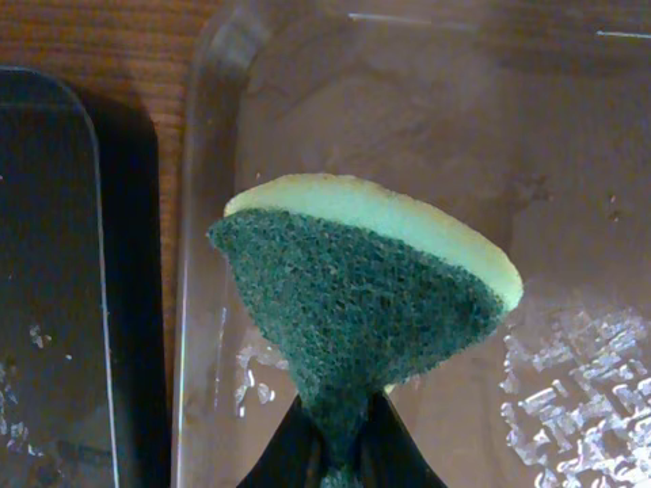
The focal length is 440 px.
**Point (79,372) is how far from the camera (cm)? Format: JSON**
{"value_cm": 22}

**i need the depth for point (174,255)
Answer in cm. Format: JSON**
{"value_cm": 19}

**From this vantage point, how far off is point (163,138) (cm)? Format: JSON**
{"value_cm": 18}

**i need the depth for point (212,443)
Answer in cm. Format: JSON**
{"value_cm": 20}

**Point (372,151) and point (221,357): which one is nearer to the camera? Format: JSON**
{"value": "point (372,151)"}

